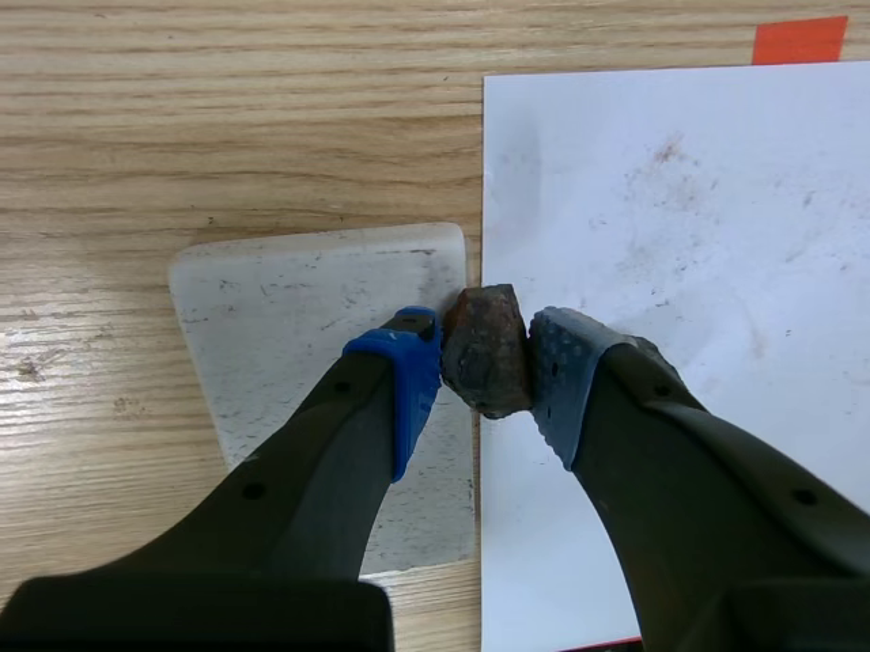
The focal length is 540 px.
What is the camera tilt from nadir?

27°

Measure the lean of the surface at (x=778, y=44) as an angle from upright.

89°

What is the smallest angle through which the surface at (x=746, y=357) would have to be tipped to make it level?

0°

